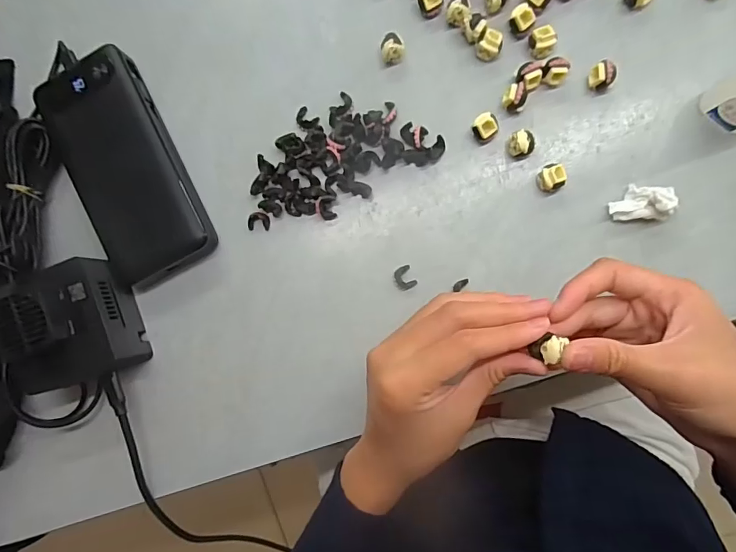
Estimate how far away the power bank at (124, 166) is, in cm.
33.1
